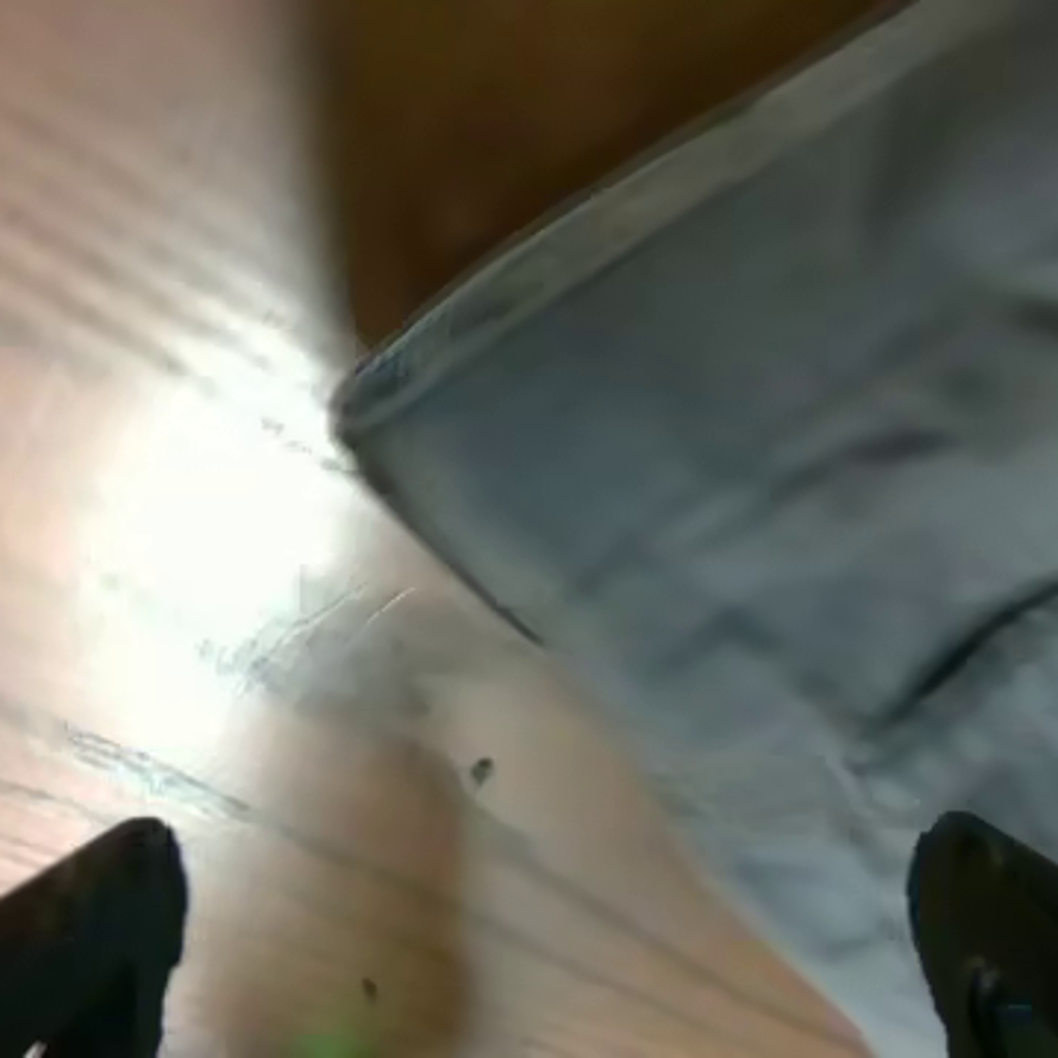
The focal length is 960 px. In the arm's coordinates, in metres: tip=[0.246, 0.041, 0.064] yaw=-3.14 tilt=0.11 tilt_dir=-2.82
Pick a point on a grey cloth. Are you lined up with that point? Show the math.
Grey cloth: pixel (912, 436)
Spot straight below the gripper: (500, 531)
Error right in the image ≈ 0.073 m
Error up in the image ≈ 0.017 m
Image right, in the arm's axes = (cos(yaw), sin(yaw)) = (cos(-3.14), sin(-3.14)) = (-1.000, -0.002)
Image up, in the arm's axes = (-sin(yaw), cos(yaw)) = (0.002, -1.000)
Move = error right * image right + error up * image up = 0.073 * (-1.000, -0.002) + 0.017 * (0.002, -1.000) = (-0.073, -0.017) m
Goal = tip + move = (0.246, 0.041) + (-0.073, -0.017) = (0.173, 0.024) m
Length of the move = sqrt((-0.073)^2 + (-0.017)^2) = 0.075 m
Lined up (within 0.02 m)? 0.075 >= 0.02, so no
